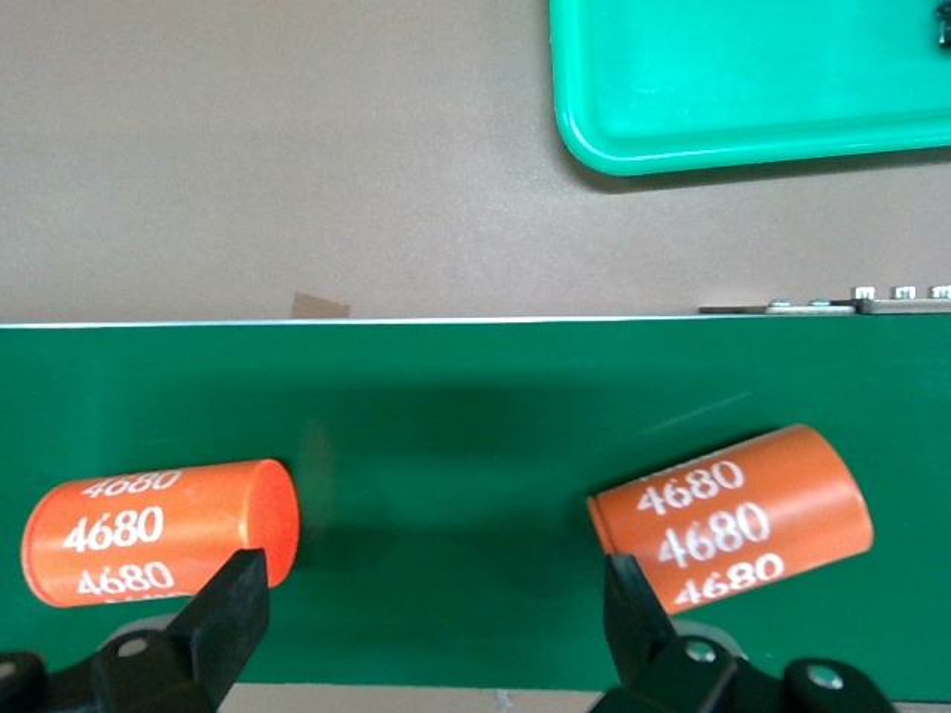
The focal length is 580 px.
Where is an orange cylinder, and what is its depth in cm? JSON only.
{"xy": [761, 511], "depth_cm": 17.9}
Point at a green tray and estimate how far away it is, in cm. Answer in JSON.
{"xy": [681, 85], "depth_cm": 26.8}
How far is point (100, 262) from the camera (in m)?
0.296
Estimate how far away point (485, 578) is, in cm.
22.5
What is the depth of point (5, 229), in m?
0.297
